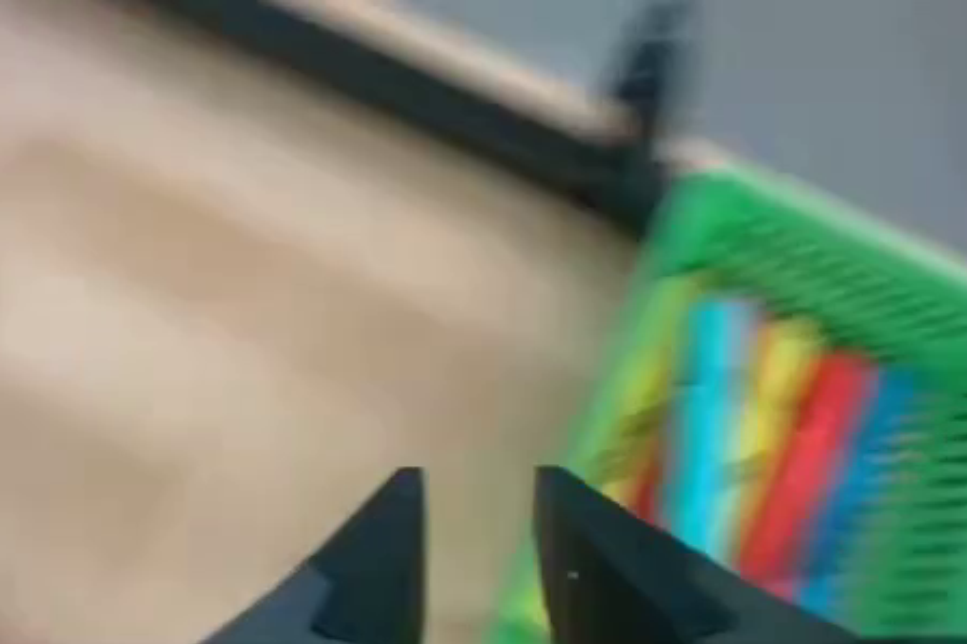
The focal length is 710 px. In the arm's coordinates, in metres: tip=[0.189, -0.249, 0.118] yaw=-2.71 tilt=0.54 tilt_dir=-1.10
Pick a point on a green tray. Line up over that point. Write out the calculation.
Green tray: pixel (862, 303)
Spot straight below the gripper: (465, 509)
Offset right in the picture ~ 0.117 m
Offset up in the picture ~ 0.061 m
Picture right, in the arm's axes = (cos(yaw), sin(yaw)) = (cos(-2.71), sin(-2.71)) = (-0.908, -0.418)
Picture up, in the arm's axes = (-sin(yaw), cos(yaw)) = (0.418, -0.908)
Move = offset right * picture right + offset up * picture up = 0.117 * (-0.908, -0.418) + 0.061 * (0.418, -0.908) = (-0.081, -0.104) m
Goal = tip + move = (0.189, -0.249) + (-0.081, -0.104) = (0.108, -0.353) m
Length of the move = sqrt((-0.081)**2 + (-0.104)**2) = 0.132 m
Lined up before moving (within 0.02 m)? 0.132 >= 0.02, so no
